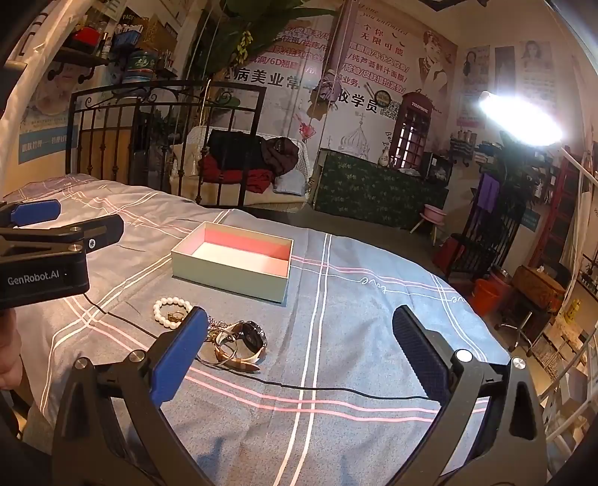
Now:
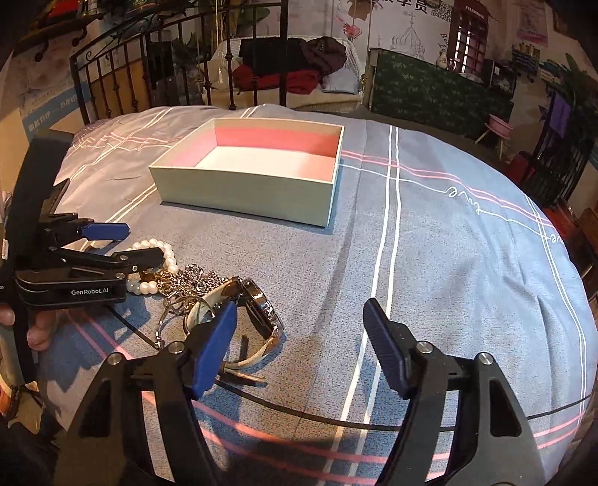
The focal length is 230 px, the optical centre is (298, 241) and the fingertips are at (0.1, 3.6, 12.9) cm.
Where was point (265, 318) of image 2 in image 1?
[260, 338]
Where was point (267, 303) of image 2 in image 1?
[261, 332]
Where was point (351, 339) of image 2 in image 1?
[300, 354]
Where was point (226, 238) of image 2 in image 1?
[225, 305]
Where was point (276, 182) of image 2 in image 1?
[251, 274]
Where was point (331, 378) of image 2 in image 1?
[292, 370]
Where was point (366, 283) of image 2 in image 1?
[305, 330]
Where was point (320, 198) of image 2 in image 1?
[278, 286]
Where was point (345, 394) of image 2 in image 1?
[301, 376]
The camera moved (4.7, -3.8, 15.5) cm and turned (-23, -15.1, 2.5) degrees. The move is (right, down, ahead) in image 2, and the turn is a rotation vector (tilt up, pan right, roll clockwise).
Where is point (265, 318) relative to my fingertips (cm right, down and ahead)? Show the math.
Match in image 1: (260, 338)
Lens distortion: too large to triangulate
Depth ≈ 12.6 cm
Right of the camera ≈ -1.9 cm
Down from the camera ≈ 4.4 cm
Offset = (right, down, depth) - fingertips = (-1.9, 4.4, 12.6) - (0.1, 3.6, 12.9) = (-2.0, 0.8, -0.3) cm
Between the fingers? yes
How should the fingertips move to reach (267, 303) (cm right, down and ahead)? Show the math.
Match in image 1: (261, 332)
Lens distortion: too large to triangulate
Depth ≈ 12.6 cm
Right of the camera = (x - centre x) * depth / focal length = (267 - 298) * 12.6 / 230 = -1.7 cm
Down from the camera = (y - centre y) * depth / focal length = (303 - 241) * 12.6 / 230 = 3.4 cm
Offset = (right, down, depth) - fingertips = (-1.7, 3.4, 12.6) - (0.1, 3.6, 12.9) = (-1.8, -0.2, -0.3) cm
Between the fingers? yes
